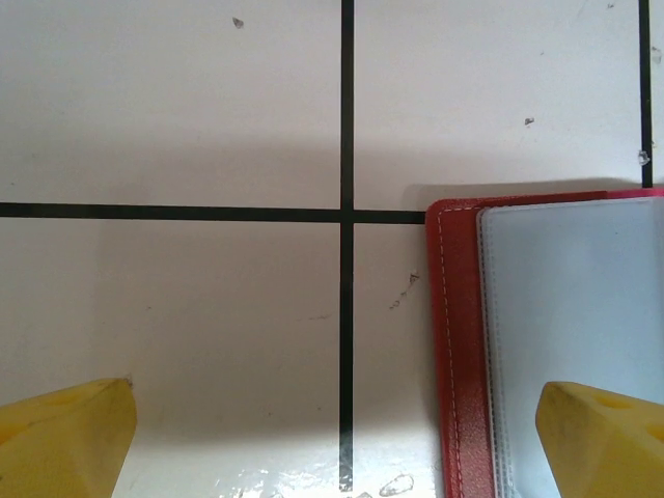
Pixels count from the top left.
Estimate the real-world distance between the spot at 474,422 and the spot at 443,146.

Roughly 8.3 cm in a straight line.

From the camera, how far is the spot at 421,263?

About 12.3 cm from the camera.

From the camera, how far is the spot at 31,209?

Depth: 11.1 cm.

Depth of the spot at 249,383 from the viewer?

11.6 cm, roughly.

Is the spot at 443,146 out past 7 cm from the camera?

Yes

How far is the spot at 216,141 from where the picture was taken?

Maybe 11.7 cm.

Please estimate how far the spot at 31,209 lies from the spot at 90,118.

2.9 cm or so.

